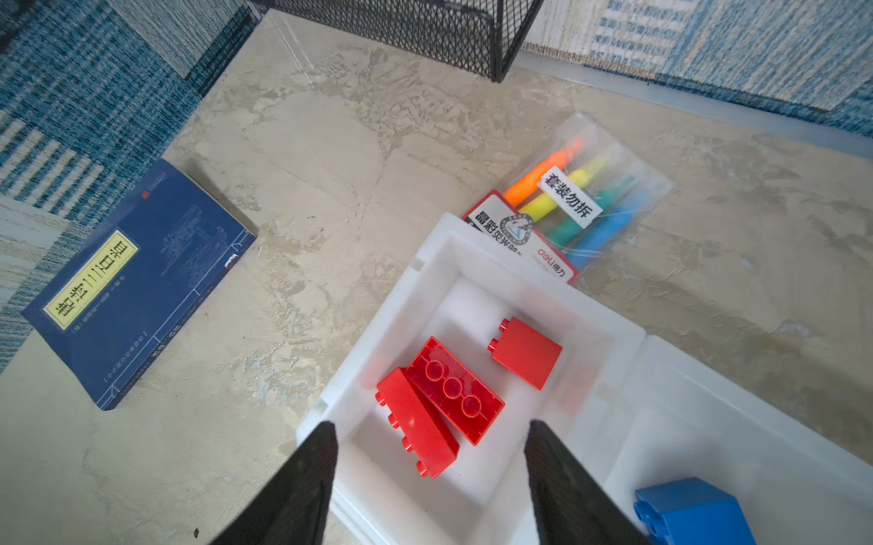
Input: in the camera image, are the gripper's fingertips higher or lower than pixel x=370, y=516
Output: In the camera image, the gripper's fingertips appear higher than pixel x=370, y=516.
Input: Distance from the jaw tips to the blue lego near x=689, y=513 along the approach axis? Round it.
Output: 1 inch.
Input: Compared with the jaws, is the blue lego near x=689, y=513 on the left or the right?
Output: Right.
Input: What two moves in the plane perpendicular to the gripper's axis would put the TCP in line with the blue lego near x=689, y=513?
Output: You'd move 13.7 cm right and 9.2 cm down.
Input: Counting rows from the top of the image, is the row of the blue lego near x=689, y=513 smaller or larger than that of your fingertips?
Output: The row number is larger for the blue lego near x=689, y=513.
